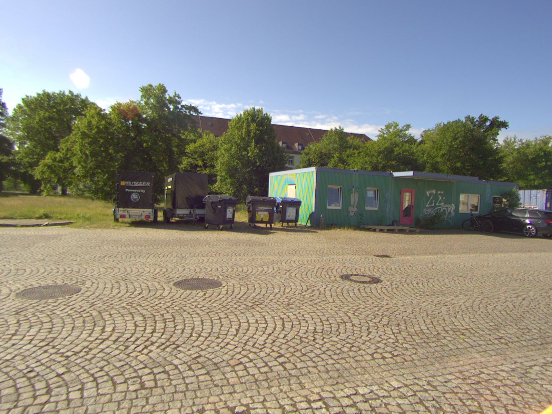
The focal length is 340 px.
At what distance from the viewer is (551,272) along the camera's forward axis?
8336 millimetres

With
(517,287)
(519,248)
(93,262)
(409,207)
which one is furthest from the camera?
(409,207)

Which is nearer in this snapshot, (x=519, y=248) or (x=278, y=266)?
(x=278, y=266)

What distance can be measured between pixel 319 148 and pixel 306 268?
5949 cm

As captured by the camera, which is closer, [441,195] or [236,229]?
[236,229]

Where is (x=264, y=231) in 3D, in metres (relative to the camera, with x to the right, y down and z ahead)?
(-0.51, 0.98, 14.20)

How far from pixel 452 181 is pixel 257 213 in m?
13.3

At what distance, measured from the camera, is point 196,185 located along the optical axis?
16.1m

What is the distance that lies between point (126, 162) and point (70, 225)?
24.9 m

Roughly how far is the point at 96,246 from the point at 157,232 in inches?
127

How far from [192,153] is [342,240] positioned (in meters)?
48.2

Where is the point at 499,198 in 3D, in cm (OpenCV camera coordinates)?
(1454, -55, 2300)

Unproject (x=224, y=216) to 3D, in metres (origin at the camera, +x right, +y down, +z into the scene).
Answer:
(-2.24, 0.38, 14.49)

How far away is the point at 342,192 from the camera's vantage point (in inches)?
720

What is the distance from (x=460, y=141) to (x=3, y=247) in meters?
52.3

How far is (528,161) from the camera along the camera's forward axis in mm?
56835

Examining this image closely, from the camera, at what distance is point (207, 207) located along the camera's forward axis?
46.9ft

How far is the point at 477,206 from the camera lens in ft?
74.6

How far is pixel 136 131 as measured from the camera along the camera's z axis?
108 ft

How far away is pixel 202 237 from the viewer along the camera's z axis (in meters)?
11.7

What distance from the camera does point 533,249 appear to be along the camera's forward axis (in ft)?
43.6

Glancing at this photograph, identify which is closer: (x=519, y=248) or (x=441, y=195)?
(x=519, y=248)

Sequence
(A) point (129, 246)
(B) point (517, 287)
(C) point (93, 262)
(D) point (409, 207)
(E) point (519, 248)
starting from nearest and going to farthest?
(B) point (517, 287), (C) point (93, 262), (A) point (129, 246), (E) point (519, 248), (D) point (409, 207)
